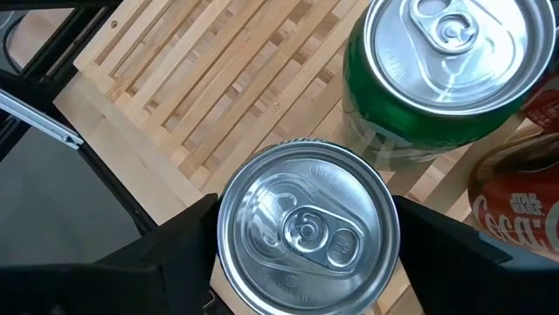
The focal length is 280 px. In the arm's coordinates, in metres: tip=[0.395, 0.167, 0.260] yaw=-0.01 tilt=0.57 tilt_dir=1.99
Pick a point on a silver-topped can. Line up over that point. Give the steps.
Silver-topped can: pixel (306, 222)
Going straight down, the gripper lands at: (312, 205)
Gap right in the picture: about 0.001 m
Gap up in the picture: about -0.004 m
Picture right, in the arm's axes = (cos(yaw), sin(yaw)) = (cos(-0.01), sin(-0.01)) = (1.000, -0.010)
Picture up, in the arm's axes = (-sin(yaw), cos(yaw)) = (0.010, 1.000)
Move = gap right * picture right + gap up * picture up = 0.001 * (1.000, -0.010) + (-0.004) * (0.010, 1.000) = (0.001, -0.004) m
Goal = tip + move = (0.395, 0.167) + (0.001, -0.004) = (0.396, 0.163) m
Length of the move = sqrt(0.001^2 + (-0.004)^2) = 0.004 m
Lined up before moving (within 0.02 m)? 0.004 < 0.02, so yes
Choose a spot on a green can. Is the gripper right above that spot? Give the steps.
Green can: pixel (437, 80)
Going straight down, the gripper lands at: (312, 205)
Gap right in the picture: about 0.042 m
Gap up in the picture: about 0.038 m
Picture right, in the arm's axes = (cos(yaw), sin(yaw)) = (cos(-0.01), sin(-0.01)) = (1.000, -0.010)
Picture up, in the arm's axes = (-sin(yaw), cos(yaw)) = (0.010, 1.000)
Move = gap right * picture right + gap up * picture up = 0.042 * (1.000, -0.010) + 0.038 * (0.010, 1.000) = (0.042, 0.038) m
Goal = tip + move = (0.395, 0.167) + (0.042, 0.038) = (0.437, 0.205) m
Length of the move = sqrt(0.042^2 + 0.038^2) = 0.057 m
Lined up (within 0.02 m)? 0.057 >= 0.02, so no
